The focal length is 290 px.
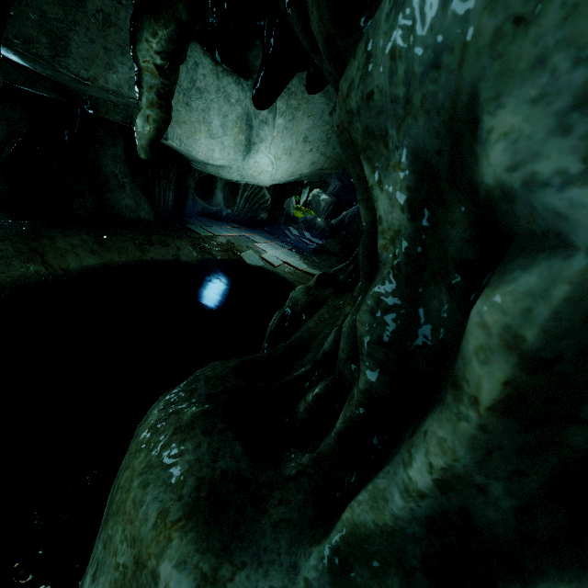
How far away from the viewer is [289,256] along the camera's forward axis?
13.5 metres

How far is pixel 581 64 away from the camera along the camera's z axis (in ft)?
1.13

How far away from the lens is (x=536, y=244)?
1.41ft

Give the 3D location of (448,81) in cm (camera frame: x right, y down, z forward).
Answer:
(25, -34, 47)

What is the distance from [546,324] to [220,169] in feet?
23.3

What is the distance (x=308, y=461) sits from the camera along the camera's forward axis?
1.03 m

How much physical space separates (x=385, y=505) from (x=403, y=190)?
72 cm

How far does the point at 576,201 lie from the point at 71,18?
223 inches

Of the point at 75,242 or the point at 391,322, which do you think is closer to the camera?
the point at 391,322

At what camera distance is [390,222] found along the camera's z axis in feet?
2.44

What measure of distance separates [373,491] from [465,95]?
82 centimetres

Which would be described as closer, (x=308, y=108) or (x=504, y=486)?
(x=504, y=486)

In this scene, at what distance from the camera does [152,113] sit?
4.83 ft

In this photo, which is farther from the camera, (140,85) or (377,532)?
(140,85)

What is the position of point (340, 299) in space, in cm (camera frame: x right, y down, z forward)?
(46, 5, 293)

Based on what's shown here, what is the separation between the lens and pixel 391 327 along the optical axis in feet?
2.56

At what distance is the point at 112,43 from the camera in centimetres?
404

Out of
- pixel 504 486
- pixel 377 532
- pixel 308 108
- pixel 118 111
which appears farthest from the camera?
pixel 308 108

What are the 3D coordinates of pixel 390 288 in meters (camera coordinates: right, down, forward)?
(0.25, -0.02, 0.77)

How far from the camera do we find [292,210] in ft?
68.8

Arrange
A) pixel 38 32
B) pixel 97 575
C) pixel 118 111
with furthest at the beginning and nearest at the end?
pixel 118 111, pixel 38 32, pixel 97 575

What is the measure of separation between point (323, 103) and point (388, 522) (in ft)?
22.3

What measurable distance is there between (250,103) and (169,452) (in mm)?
6071
